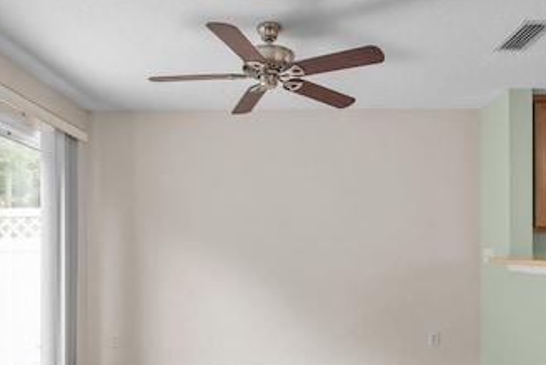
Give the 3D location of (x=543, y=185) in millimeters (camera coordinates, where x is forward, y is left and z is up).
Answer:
(3801, -2127, -42)

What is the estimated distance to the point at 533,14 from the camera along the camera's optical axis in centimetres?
258

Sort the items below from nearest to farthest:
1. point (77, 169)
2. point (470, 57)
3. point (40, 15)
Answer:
1. point (40, 15)
2. point (470, 57)
3. point (77, 169)

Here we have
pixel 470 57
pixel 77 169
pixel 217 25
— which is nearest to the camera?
pixel 217 25

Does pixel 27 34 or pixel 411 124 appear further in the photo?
pixel 411 124

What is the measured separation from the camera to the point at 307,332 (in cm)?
399

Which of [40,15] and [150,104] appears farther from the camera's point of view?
[150,104]

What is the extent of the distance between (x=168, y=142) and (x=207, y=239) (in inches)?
35.2

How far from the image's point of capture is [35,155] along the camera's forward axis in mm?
3543

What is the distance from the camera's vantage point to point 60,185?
11.8ft

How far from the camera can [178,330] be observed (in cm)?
401

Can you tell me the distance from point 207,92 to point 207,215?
104 cm

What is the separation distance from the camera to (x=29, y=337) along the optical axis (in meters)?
3.31

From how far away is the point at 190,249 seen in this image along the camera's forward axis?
162 inches

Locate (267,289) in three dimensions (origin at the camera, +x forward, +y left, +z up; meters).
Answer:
(4.05, 0.05, -0.93)

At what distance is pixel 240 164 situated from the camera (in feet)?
13.8

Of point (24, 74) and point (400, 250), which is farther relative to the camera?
point (400, 250)

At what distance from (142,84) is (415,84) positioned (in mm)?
1963

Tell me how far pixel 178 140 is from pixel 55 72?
1.13 meters

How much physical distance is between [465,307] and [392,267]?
72cm

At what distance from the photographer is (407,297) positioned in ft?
13.2

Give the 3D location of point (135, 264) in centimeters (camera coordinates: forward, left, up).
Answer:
(411, 118, -72)

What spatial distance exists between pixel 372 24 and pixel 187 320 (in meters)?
2.73
